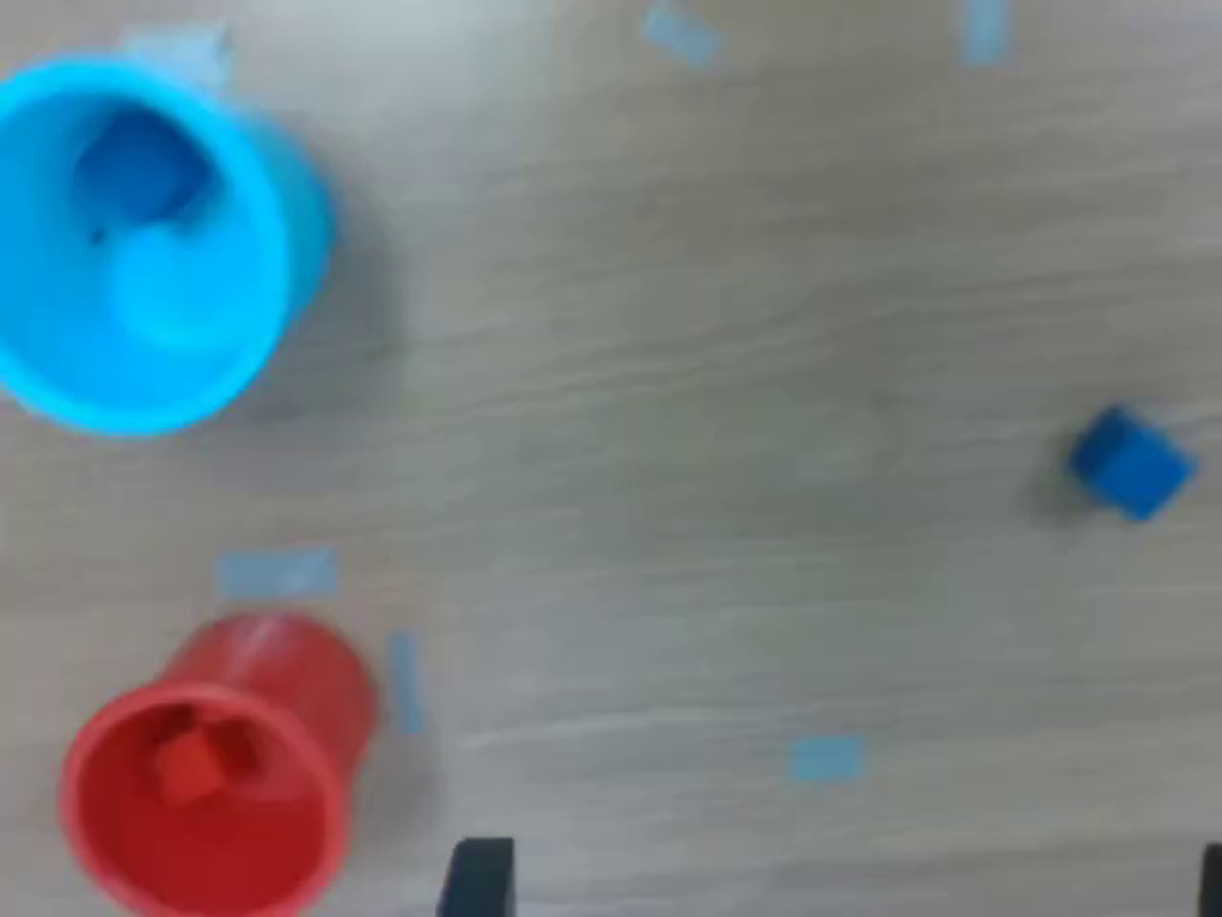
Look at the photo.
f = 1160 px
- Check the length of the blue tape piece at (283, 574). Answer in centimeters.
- My estimate is 4.3cm.
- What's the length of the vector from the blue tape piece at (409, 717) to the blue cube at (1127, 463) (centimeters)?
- Approximately 27.5cm.
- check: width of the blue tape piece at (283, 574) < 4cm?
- Yep
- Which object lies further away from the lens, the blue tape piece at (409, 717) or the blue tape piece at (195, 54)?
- It's the blue tape piece at (409, 717).
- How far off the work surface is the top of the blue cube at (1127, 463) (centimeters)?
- It reaches 2.6cm.
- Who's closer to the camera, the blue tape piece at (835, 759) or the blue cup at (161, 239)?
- The blue cup is the nearer one.
